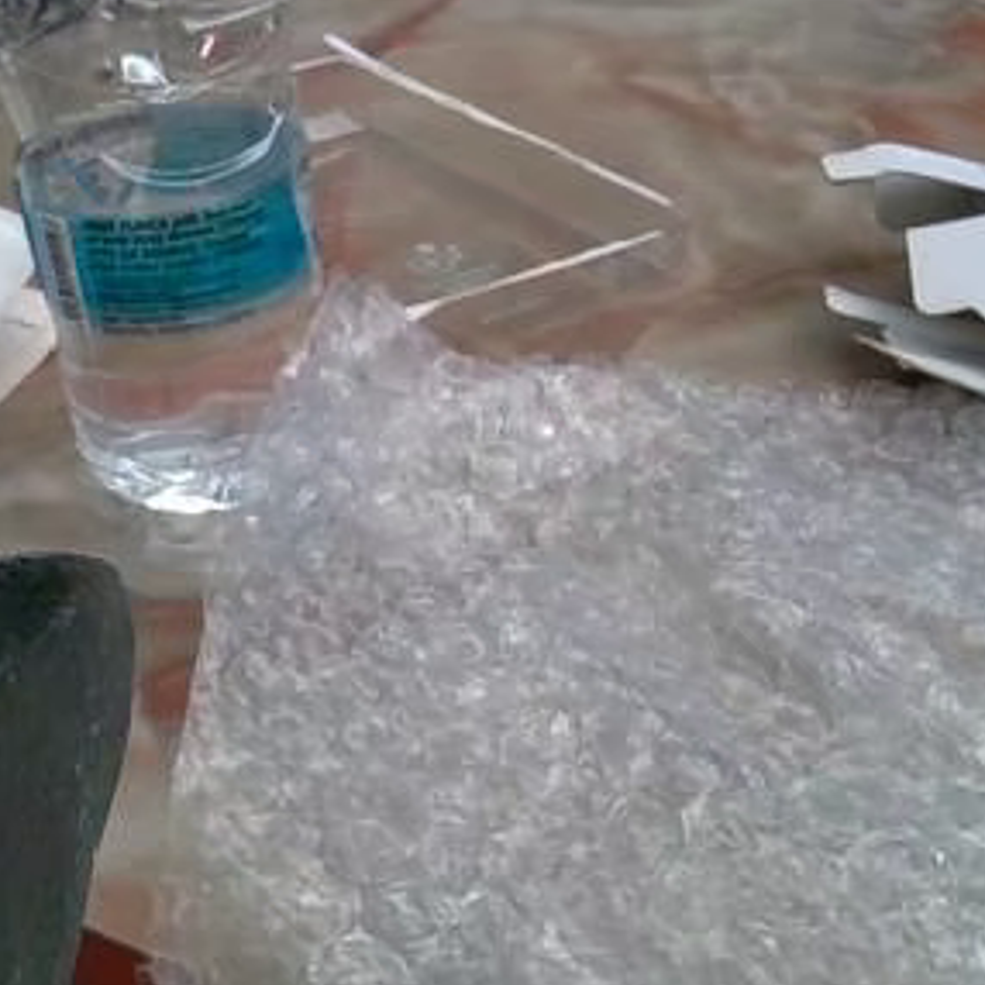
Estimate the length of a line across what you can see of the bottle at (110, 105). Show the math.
Real span ≈ 4.8 cm
Endpoints: (11, 115), (295, 87)
Span in pixels = √((295 - 11)² + (115 - 87)²) = 285 px
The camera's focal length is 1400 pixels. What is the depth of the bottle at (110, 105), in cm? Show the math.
Distance = focal length · real span / span in pixels = 1400 · 4.8 / 285 = 23.6 cm
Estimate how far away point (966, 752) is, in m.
0.184
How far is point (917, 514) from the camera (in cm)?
22.9
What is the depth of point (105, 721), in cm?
9.8
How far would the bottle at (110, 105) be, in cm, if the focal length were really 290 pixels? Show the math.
Distance = focal length · real span / span in pixels = 290 · 4.8 / 285 = 4.9 cm
